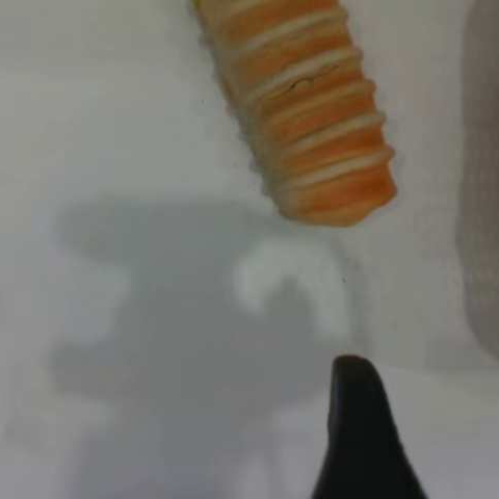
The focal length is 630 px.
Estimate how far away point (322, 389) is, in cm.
11.0
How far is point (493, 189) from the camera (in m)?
0.327
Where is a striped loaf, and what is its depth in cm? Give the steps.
Location: (289, 61)
Edge pixels: (241, 124), (364, 77)
Apparent span = √((364 − 241)² + (124 − 77)²) = 132 px
Actual span ≈ 5.6 cm
Depth = focal length × actual span / apparent span = 630 × 5.6 / 132 = 26.7 cm
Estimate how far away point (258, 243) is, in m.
0.309
